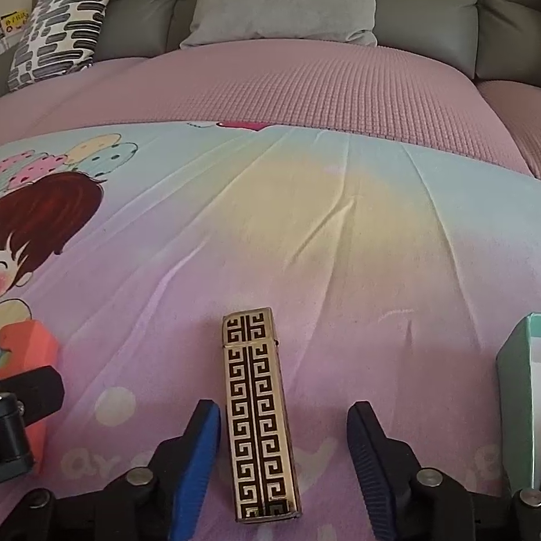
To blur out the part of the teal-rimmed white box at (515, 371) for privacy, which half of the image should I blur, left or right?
right
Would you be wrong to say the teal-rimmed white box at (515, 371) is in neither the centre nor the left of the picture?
no
